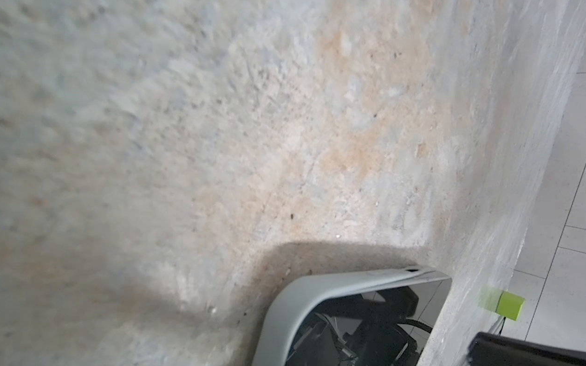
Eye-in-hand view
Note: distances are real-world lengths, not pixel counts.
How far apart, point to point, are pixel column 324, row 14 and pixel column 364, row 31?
2.1 centimeters
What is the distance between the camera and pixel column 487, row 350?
17.8 centimeters
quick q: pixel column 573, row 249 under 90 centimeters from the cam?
yes
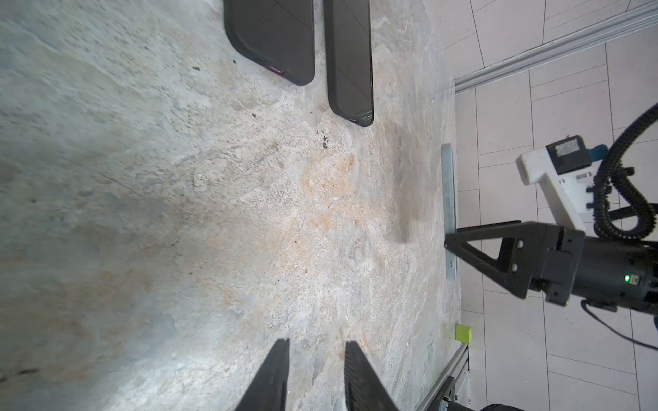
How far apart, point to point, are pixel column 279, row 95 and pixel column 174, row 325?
15.7 centimeters
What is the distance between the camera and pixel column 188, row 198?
12.5 centimeters
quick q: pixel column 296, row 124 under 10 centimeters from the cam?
no
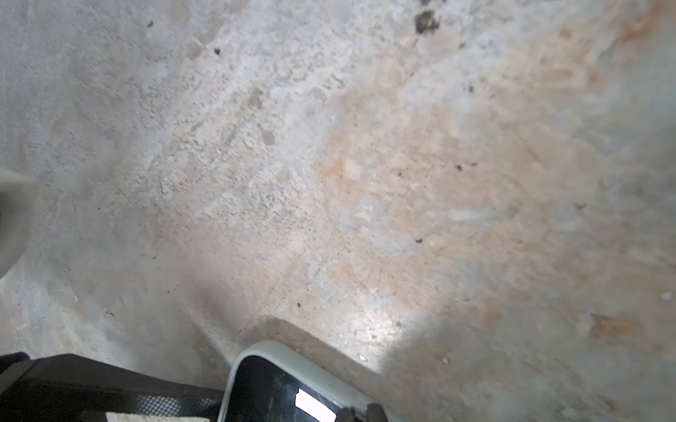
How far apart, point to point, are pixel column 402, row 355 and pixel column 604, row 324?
5.3 centimeters
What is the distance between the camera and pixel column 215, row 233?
13.2 centimeters
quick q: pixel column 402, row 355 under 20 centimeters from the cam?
yes
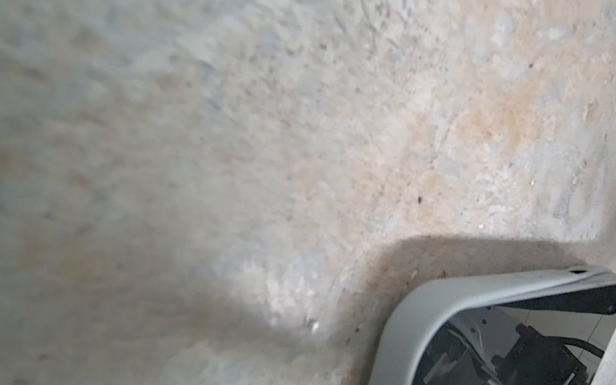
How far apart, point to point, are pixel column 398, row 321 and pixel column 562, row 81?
8.9 centimeters
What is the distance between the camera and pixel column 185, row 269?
6.7 centimeters
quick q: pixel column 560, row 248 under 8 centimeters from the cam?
no
